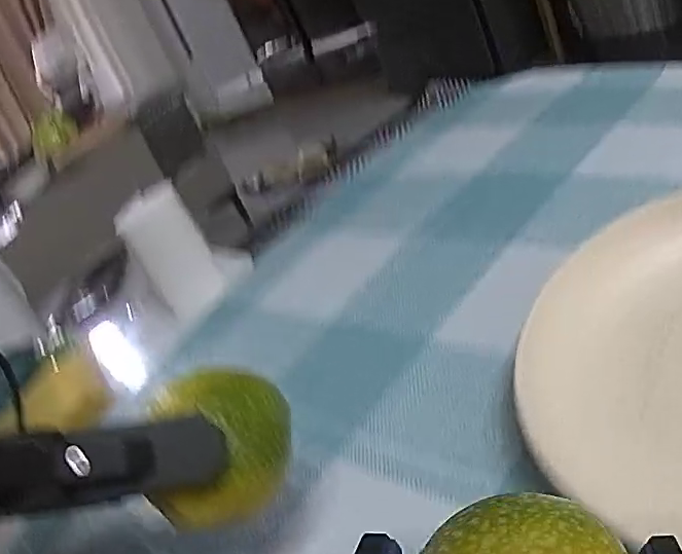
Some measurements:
I need to know: is the surface at [247, 343] over 80 cm from the camera?
=> nope
Find the depth of the surface at [251, 66].
=> around 334.0 cm
Work out how far the surface at [93, 517] is from the camera's viewpoint.
=> around 33.3 cm
Please tell me the depth of the surface at [395, 286] as seen from the camera.
=> around 37.6 cm
The surface at [357, 70] farther than the surface at [76, 411] by?
=> around 229.5 cm
What's the distance between the surface at [411, 317] and the surface at [247, 343]?
=> around 11.5 cm
